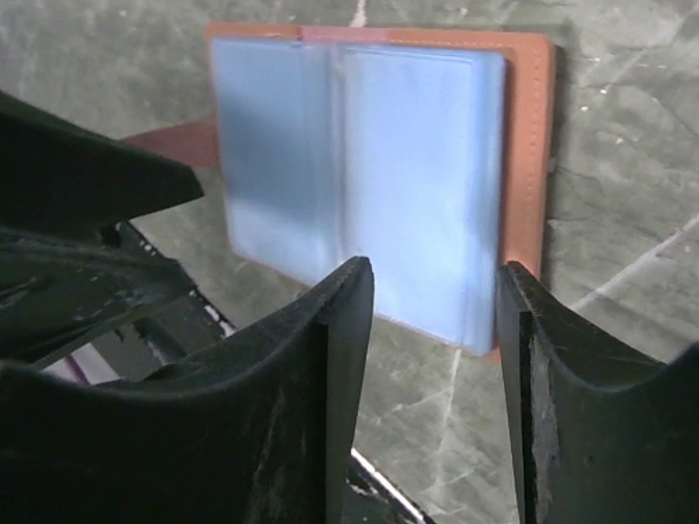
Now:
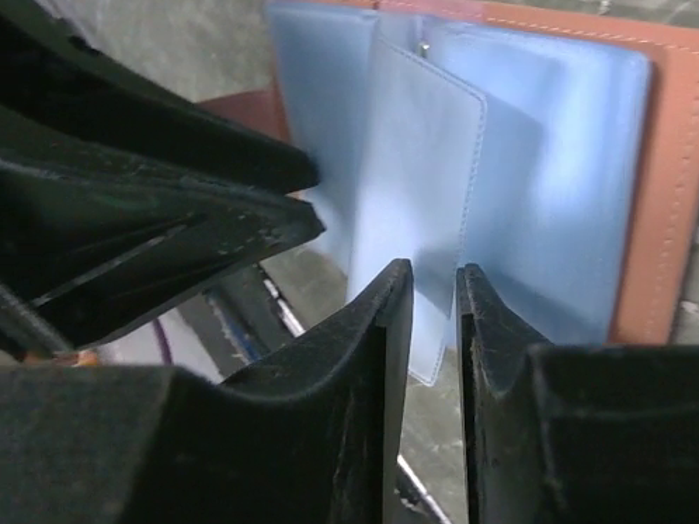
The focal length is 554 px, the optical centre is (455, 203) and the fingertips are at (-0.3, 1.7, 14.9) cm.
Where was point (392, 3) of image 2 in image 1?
[313, 35]
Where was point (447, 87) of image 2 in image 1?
[364, 100]
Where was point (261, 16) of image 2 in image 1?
[194, 60]
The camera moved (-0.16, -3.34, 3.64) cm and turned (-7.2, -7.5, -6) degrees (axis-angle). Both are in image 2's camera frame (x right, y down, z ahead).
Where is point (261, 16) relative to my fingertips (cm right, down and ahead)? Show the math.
Match in image 1: (194, 60)
Lens distortion: small
With the camera's turn undone = (194, 60) rotated by (7.2, 7.5, 6) degrees = (288, -31)
Parallax in y = -31 - 16 = -47 px
Pixels from centre = -31 - 203 = -234 px
Depth = (focal length * move down - pixels from centre * move ahead) / parallax = (554 * (-3.34) - (-234) * 3.64) / (-47) = (-1850.36 - (-851.76)) / (-47) = -998.6 / (-47) = 21.2 cm
Right of the camera = (x - centre x) * depth / focal length = (261 - 455) * 21.2 / 554 = -7.4 cm
Down from the camera = (y - centre y) * depth / focal length = (16 - 203) * 21.2 / 554 = -7.2 cm
Offset = (right, down, depth) - fingertips = (-7.4, -7.2, 21.2) - (-0.3, 1.7, 14.9) = (-7.1, -8.9, 6.3) cm
Would closing now pinch that exact spot? no
